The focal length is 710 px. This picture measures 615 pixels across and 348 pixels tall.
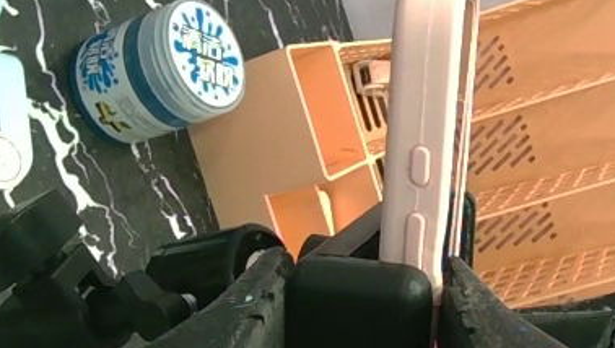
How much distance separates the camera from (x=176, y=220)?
1.439ft

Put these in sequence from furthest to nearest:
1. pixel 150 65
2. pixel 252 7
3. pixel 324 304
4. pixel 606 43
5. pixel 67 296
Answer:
pixel 606 43 → pixel 252 7 → pixel 150 65 → pixel 67 296 → pixel 324 304

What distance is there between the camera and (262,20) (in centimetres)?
57.7

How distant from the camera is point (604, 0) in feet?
1.990

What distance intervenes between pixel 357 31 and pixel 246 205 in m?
0.341

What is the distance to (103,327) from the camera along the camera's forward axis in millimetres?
182

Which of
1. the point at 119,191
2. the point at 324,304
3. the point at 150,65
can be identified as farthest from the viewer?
the point at 119,191

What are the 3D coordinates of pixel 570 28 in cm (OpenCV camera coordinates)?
(24.2, -13.4, 62.7)

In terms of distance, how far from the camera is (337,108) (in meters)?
0.471

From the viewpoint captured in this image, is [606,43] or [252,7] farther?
[606,43]

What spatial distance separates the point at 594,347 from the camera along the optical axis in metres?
0.281

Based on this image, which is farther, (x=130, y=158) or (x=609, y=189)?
(x=609, y=189)

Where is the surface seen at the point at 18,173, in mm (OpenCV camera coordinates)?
(-126, 0, 323)

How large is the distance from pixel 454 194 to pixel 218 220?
1.148 ft

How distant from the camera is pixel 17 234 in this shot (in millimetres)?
173

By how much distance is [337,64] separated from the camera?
18.36 inches

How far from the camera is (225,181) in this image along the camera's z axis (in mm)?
462

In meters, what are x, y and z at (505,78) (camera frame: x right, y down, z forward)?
(0.192, -0.092, 0.667)

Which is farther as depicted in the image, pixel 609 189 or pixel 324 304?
pixel 609 189

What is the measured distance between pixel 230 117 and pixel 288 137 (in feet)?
0.140

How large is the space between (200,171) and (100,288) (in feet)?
0.941

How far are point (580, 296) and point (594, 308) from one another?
324mm
